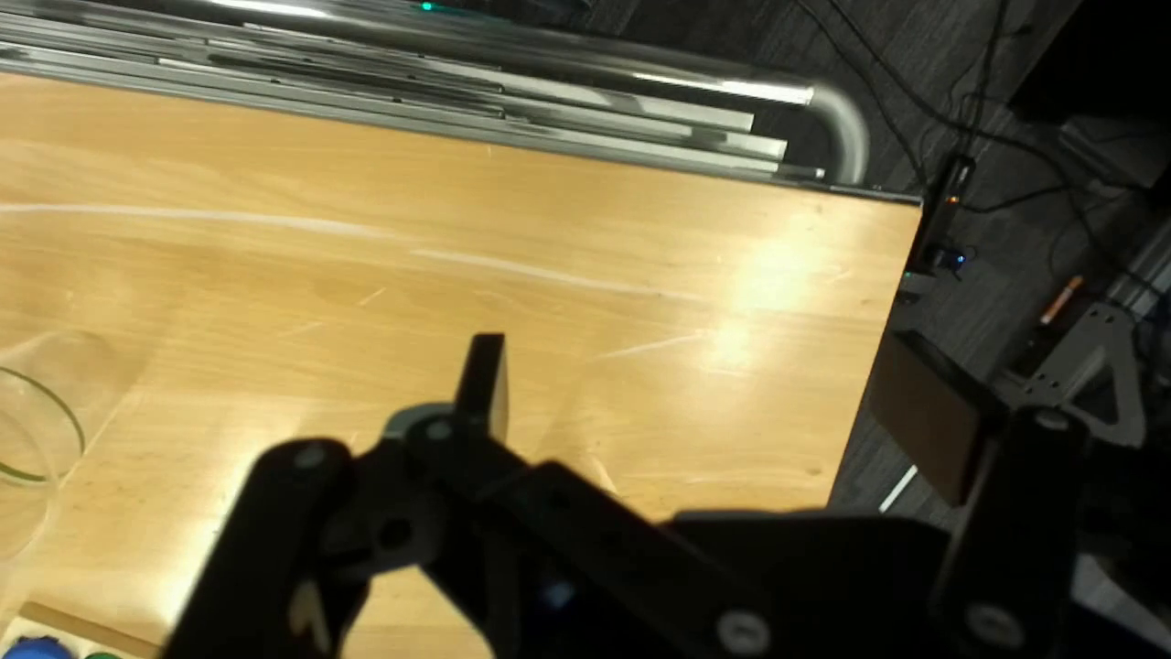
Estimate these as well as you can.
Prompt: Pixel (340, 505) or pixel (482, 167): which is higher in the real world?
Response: Pixel (340, 505)

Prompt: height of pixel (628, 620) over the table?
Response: About 31.5 cm

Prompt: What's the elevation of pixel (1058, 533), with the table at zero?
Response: About 31.1 cm

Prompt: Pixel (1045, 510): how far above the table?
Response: About 30.7 cm

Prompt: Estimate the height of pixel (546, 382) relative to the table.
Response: About 0.0 cm

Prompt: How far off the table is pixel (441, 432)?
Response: About 27.0 cm

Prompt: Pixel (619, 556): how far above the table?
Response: About 30.6 cm

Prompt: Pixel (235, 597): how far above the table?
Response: About 30.3 cm

